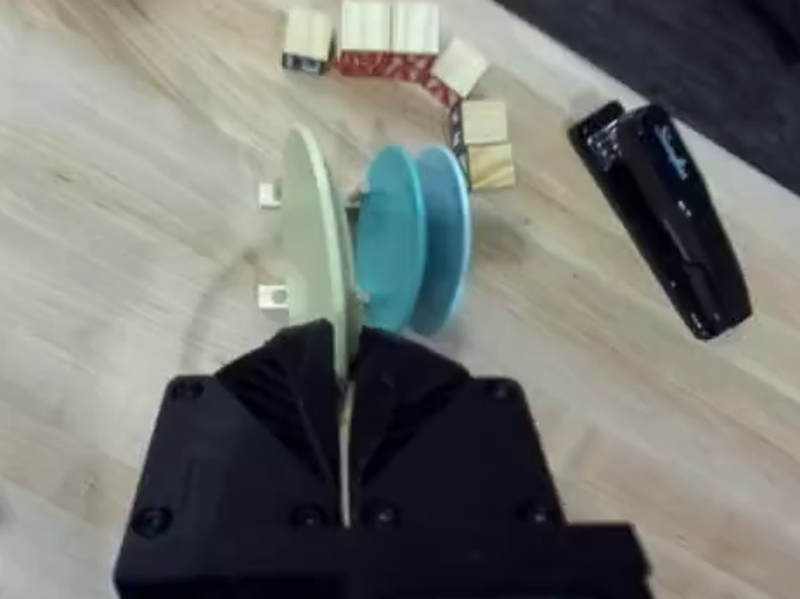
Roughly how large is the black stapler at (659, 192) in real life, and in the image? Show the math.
Real span ~ 17.4 cm
Edge pixels: (605, 106), (741, 321)
Span in pixels = sqrt((741 - 605)**2 + (321 - 106)**2) = 254 px
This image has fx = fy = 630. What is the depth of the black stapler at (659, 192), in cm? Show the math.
Depth = focal length * real span / span in pixels = 630 * 17.4 / 254 = 43.2 cm
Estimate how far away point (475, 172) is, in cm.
41.8
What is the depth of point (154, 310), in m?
0.426
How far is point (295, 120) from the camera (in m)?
0.435
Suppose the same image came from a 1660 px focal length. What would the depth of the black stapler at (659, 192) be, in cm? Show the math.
Depth = focal length * real span / span in pixels = 1660 * 17.4 / 254 = 113.7 cm
